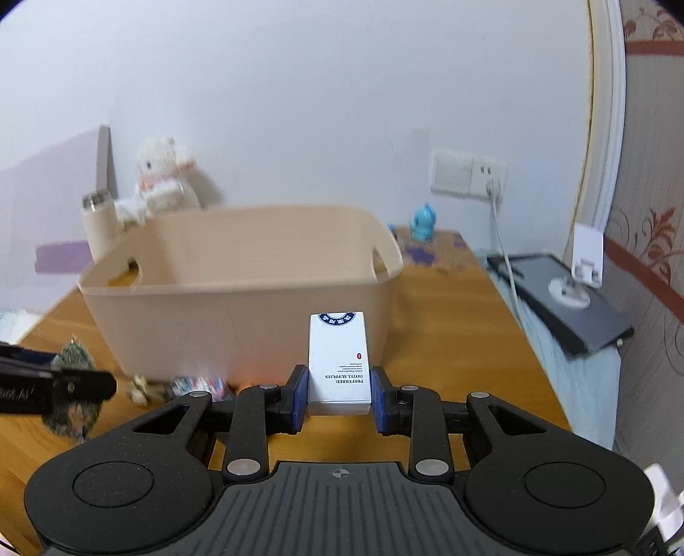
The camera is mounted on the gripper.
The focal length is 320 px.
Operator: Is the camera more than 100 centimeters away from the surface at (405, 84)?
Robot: no
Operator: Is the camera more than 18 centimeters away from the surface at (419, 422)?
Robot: no
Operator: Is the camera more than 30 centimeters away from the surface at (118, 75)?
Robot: yes
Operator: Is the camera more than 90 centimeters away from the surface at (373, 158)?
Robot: no
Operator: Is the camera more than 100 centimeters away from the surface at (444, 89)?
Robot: no
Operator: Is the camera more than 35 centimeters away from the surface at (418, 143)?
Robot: yes
